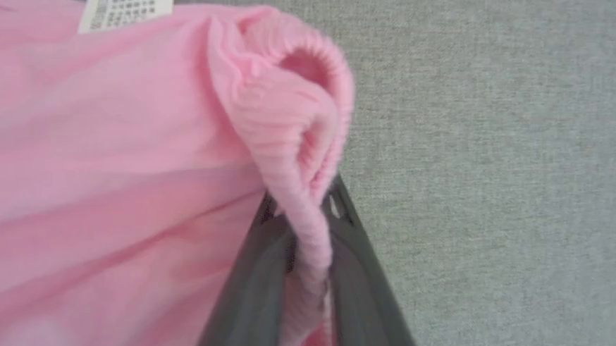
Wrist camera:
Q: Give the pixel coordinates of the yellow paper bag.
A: No yellow paper bag in view
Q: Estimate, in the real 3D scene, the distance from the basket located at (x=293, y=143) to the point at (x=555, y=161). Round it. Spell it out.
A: Not in the image
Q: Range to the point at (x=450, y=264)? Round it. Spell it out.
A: Fifteen centimetres
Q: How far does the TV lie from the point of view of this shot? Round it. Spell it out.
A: Not in this picture
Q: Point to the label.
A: (x=127, y=0)
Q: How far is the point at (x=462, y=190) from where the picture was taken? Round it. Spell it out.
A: Fourteen centimetres
